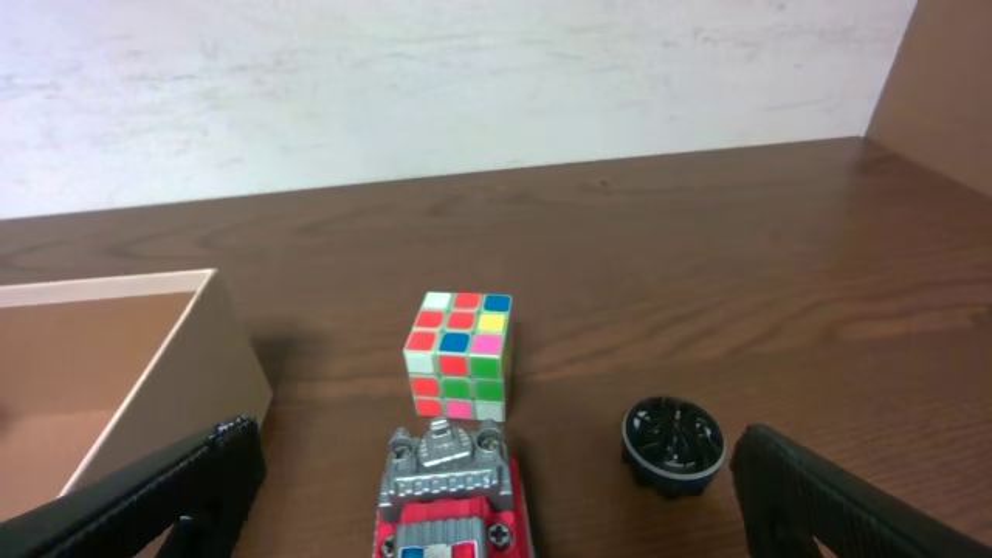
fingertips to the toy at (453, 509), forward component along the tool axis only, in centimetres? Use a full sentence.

Measured along the approach axis, the fingertips are short of the toy at (453, 509) by 6.3 centimetres.

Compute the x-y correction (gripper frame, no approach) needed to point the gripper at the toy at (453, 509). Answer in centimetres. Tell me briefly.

Move 1.5 centimetres left and 8.6 centimetres down.

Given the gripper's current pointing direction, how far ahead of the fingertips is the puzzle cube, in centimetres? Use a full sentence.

Counting only the direction the gripper points, the puzzle cube is ahead of the jaw tips by 16.0 centimetres.

